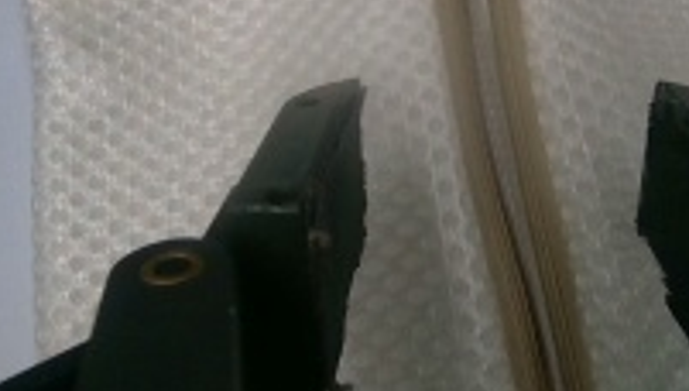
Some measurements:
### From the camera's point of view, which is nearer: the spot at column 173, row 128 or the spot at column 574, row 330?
the spot at column 574, row 330

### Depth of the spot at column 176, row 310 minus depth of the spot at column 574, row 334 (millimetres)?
roughly -41mm

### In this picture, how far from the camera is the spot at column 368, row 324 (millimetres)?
roughly 113mm

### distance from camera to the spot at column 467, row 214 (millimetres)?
roughly 123mm

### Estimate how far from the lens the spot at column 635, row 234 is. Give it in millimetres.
roughly 114mm

